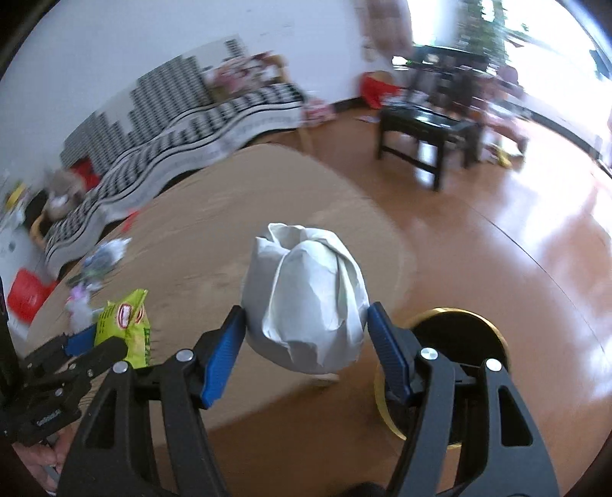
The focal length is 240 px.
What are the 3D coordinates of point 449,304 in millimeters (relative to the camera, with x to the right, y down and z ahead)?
(422, 161, 587)

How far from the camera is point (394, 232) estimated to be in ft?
0.821

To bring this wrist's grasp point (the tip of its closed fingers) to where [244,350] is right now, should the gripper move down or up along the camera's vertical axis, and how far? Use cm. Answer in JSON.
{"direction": "down", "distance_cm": 5.7}

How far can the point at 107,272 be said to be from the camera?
34.8 centimetres

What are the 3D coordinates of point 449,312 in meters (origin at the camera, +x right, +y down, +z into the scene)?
(0.249, 0.109, 0.345)

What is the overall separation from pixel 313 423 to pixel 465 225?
0.842 m

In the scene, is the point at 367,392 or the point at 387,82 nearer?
the point at 367,392

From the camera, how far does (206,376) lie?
0.066 metres

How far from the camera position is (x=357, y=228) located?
267 mm

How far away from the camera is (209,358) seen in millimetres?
73

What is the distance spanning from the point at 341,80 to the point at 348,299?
6.975ft

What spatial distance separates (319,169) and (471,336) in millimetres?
421

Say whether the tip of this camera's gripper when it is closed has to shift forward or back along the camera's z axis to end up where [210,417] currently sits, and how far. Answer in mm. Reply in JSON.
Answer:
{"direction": "forward", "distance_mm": 31}

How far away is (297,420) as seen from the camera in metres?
0.482

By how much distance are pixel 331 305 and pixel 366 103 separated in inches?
90.00

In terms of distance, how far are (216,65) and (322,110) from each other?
0.871m

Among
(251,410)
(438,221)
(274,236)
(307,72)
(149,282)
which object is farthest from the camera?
(307,72)

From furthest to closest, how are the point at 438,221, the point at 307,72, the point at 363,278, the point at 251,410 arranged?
the point at 307,72
the point at 438,221
the point at 363,278
the point at 251,410

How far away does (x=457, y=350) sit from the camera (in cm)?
40.2

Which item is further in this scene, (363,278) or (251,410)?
(363,278)

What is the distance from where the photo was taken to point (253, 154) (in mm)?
483

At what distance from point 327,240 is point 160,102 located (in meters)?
1.549

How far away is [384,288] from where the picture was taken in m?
0.210

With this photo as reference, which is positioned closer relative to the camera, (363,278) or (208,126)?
(363,278)

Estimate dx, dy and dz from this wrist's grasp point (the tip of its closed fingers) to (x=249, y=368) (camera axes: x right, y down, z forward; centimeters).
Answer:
(-5.2, 7.0, 5.9)

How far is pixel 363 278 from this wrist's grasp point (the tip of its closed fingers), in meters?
0.109

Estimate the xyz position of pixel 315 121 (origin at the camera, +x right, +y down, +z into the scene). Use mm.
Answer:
(68, -989, 1605)
